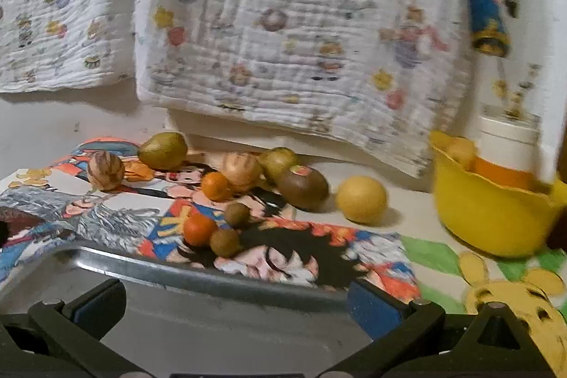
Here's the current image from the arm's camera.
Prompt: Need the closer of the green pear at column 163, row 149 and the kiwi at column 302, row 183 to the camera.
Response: kiwi

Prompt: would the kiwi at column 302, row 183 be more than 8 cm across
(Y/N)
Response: N

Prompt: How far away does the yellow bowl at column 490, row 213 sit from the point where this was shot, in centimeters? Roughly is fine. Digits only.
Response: 29

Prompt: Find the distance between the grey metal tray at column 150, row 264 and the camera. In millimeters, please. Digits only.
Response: 282

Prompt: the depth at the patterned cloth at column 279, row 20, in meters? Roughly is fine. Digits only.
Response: 0.41

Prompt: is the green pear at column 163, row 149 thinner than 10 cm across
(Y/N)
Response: Y

